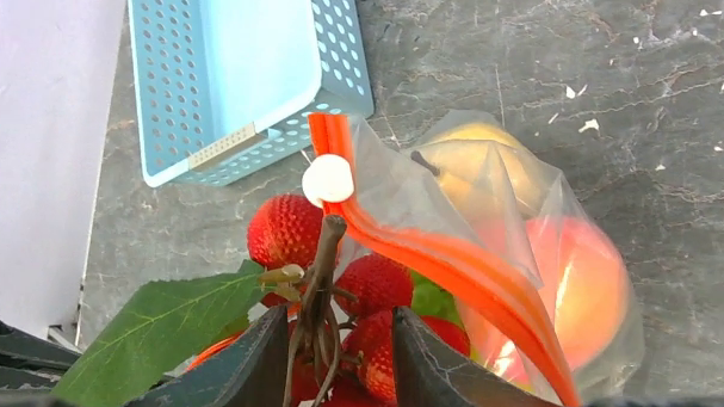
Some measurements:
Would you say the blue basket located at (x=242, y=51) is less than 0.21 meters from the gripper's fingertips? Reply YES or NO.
NO
